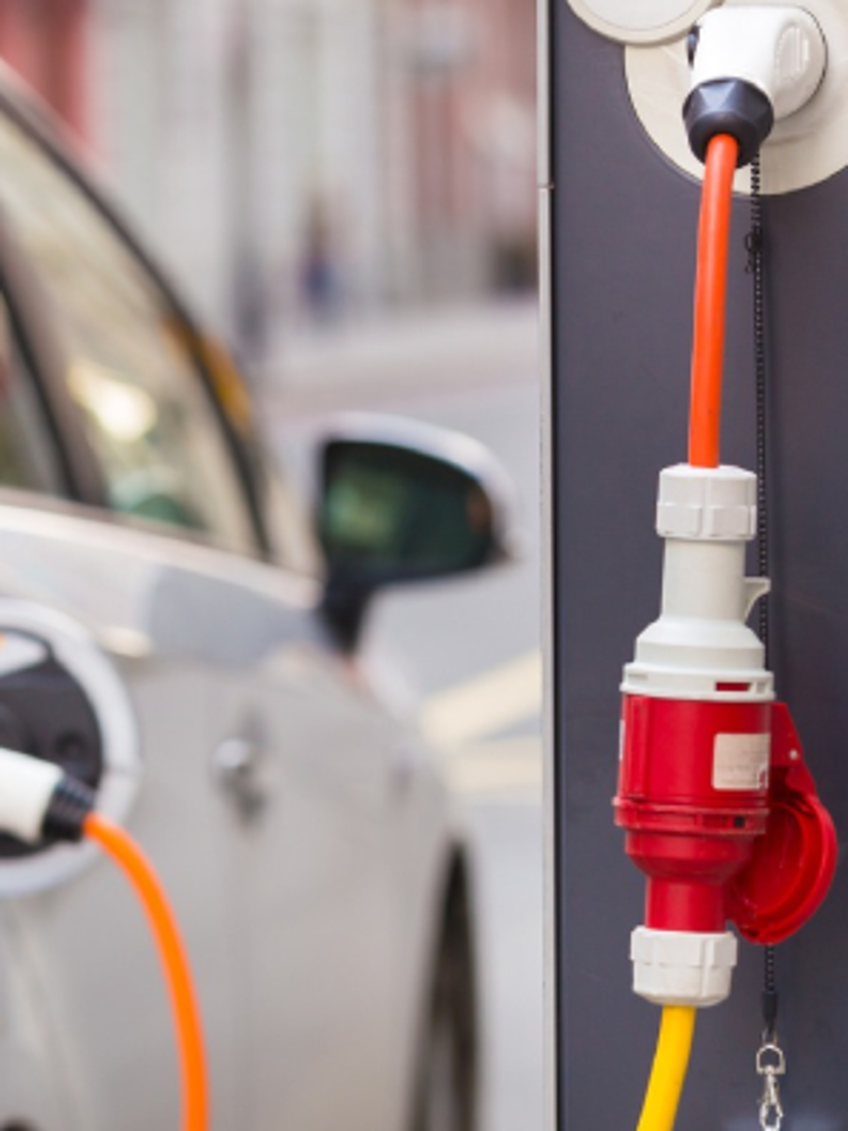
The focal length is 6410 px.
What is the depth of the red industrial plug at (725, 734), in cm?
312.8
